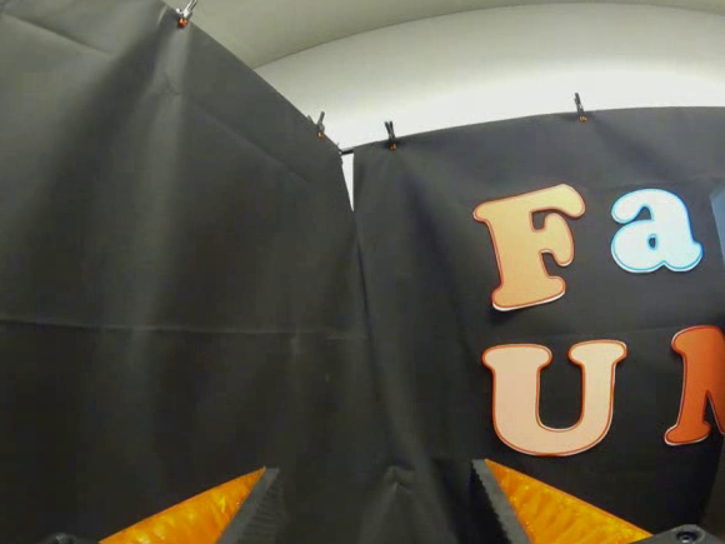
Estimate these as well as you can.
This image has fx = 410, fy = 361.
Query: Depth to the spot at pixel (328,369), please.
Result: 77.7 cm from the camera.
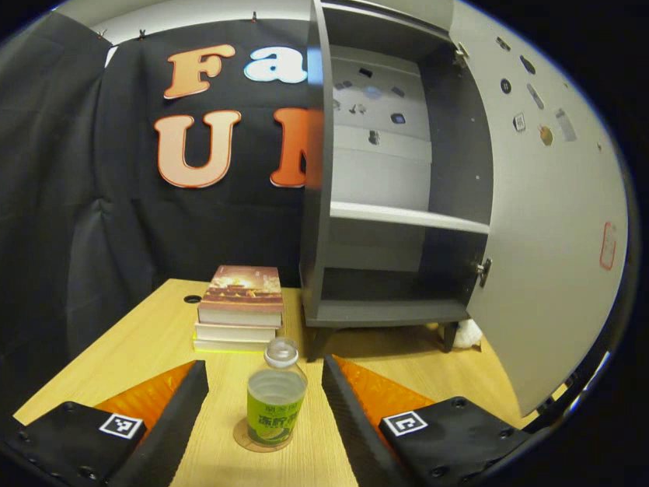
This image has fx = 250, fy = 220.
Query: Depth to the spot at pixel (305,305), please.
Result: 46.0 cm from the camera.
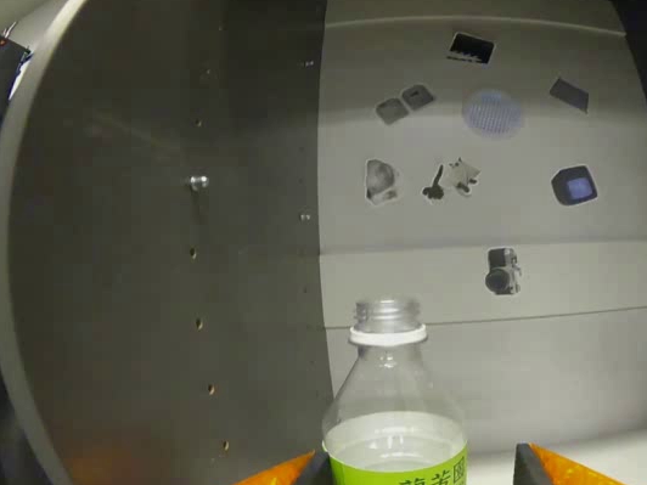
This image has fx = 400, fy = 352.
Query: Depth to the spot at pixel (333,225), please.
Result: 36.1 cm from the camera.
